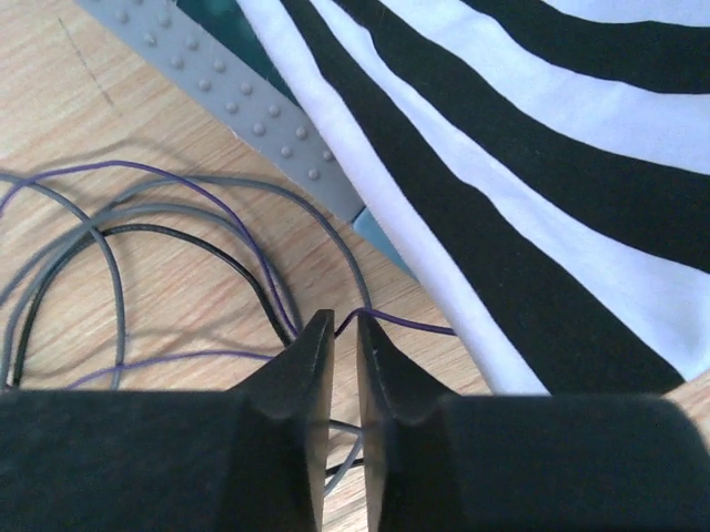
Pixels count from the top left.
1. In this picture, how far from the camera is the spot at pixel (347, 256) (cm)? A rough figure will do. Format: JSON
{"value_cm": 16}
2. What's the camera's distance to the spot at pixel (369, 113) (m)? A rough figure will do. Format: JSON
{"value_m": 0.08}
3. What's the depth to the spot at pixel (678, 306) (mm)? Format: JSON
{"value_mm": 79}
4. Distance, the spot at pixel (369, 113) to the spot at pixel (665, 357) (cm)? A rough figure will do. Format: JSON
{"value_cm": 7}
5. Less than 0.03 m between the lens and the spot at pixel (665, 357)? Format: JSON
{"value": false}
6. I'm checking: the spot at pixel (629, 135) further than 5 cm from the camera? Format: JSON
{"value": true}
